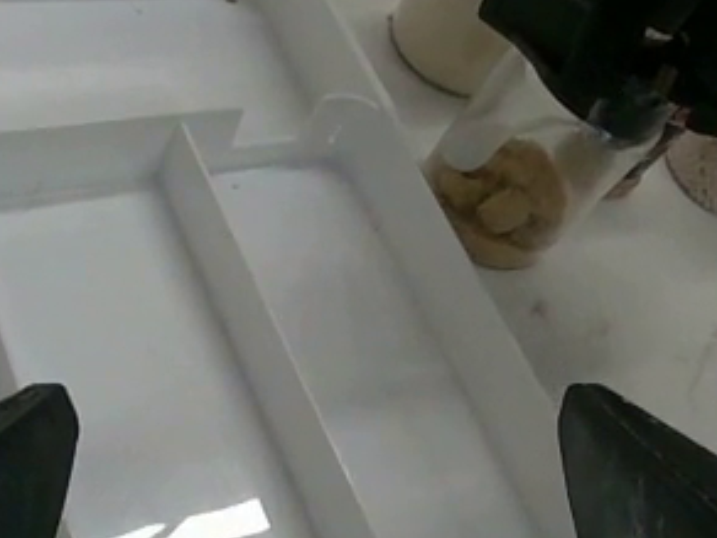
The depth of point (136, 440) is 29.2 centimetres.
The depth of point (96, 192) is 33.4 centimetres.
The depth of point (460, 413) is 34.7 centimetres.
